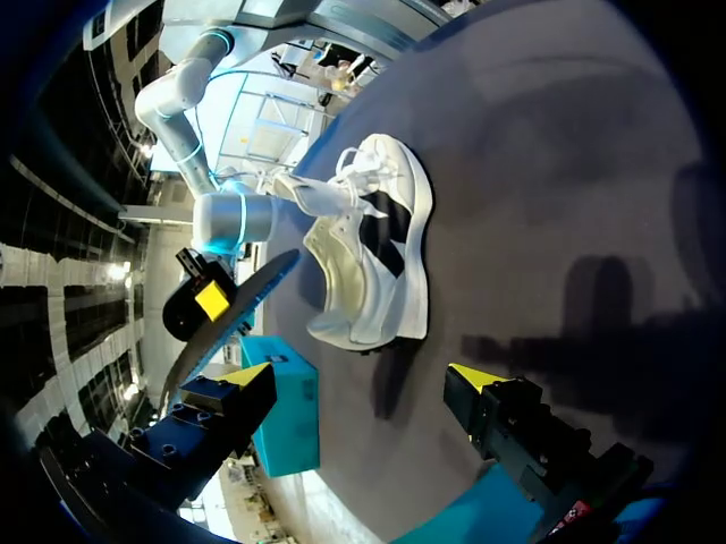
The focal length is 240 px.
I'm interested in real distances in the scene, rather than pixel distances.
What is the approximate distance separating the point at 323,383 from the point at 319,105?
12.266 ft

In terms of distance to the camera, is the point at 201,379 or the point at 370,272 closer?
the point at 201,379

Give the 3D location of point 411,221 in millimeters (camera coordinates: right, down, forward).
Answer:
(56, -63, 260)

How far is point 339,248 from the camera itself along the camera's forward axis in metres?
0.292

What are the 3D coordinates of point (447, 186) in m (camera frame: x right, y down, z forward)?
(0.100, -0.105, 0.250)

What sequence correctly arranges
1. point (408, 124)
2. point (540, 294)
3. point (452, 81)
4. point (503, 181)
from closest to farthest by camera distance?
point (540, 294) < point (503, 181) < point (452, 81) < point (408, 124)

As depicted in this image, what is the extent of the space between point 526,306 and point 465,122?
0.713ft

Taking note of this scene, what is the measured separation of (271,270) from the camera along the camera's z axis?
184 millimetres

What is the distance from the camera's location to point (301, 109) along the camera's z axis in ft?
9.209

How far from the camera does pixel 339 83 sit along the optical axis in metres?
1.901

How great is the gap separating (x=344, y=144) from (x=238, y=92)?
1.977 m

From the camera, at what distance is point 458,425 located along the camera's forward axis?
8.03 inches

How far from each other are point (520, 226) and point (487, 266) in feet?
0.167

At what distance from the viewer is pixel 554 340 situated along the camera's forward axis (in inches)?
5.57

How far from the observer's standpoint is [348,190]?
0.252m

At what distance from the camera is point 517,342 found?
0.170 meters

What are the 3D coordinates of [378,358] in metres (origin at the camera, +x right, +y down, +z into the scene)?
(0.025, 0.116, 0.329)

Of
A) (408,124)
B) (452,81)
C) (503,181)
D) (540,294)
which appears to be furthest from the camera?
(408,124)

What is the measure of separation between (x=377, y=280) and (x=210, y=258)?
215 millimetres

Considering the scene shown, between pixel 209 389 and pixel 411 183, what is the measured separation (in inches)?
10.48

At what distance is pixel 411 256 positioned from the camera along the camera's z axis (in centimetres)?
26.2

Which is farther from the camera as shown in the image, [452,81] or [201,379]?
[452,81]

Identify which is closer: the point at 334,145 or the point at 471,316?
the point at 471,316
